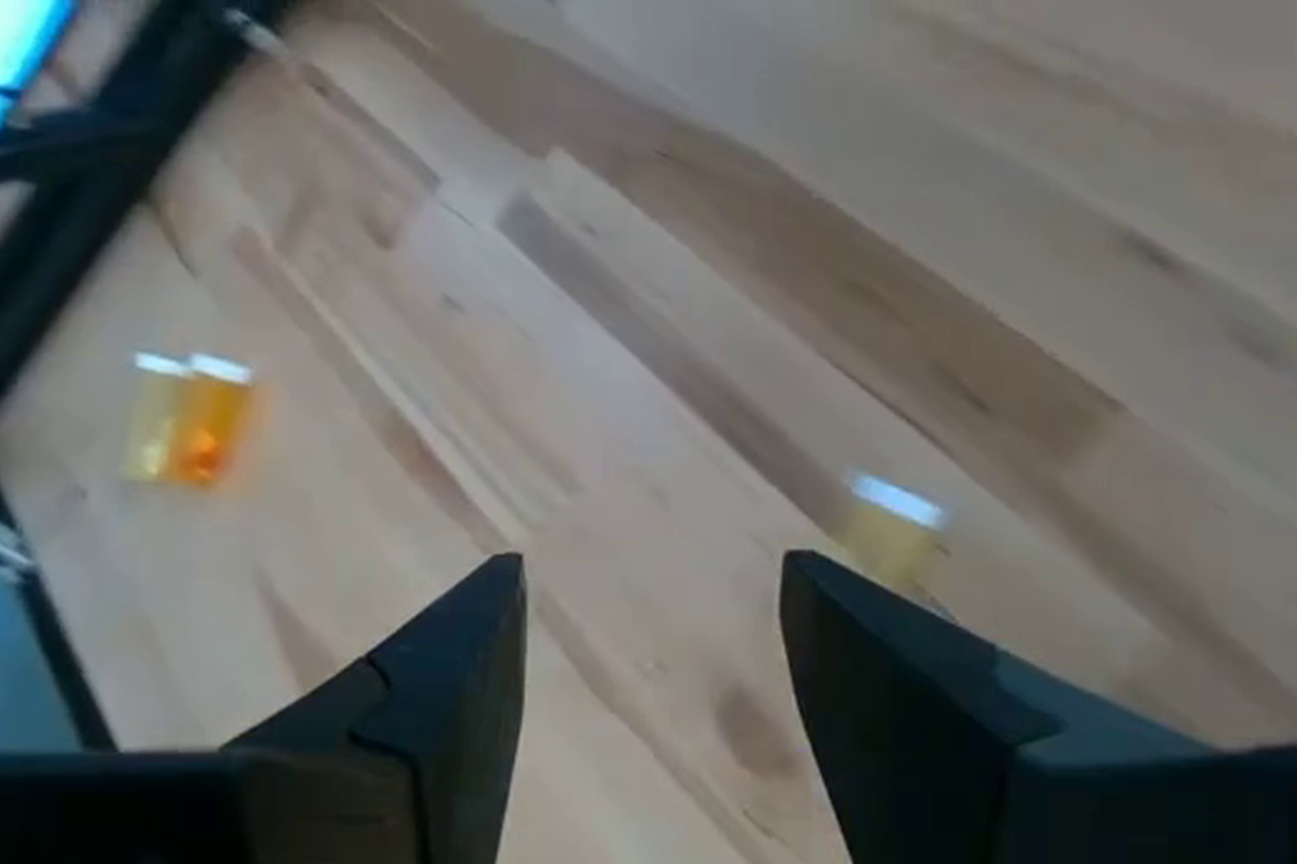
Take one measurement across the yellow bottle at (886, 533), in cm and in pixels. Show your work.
Physical span ≈ 2.7 cm
Opposite edges: (846, 520), (933, 549)
Apparent span = √((933 - 846)² + (549 - 520)²) = 92 px
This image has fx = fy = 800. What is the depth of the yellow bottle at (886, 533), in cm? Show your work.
Distance = focal length × physical span / apparent span = 800 × 2.7 / 92 = 23.5 cm
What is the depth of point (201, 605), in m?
0.384
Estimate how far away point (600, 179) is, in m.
0.328
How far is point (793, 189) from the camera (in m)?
0.290
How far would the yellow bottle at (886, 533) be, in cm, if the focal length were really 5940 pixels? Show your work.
Distance = focal length × physical span / apparent span = 5940 × 2.7 / 92 = 174.3 cm
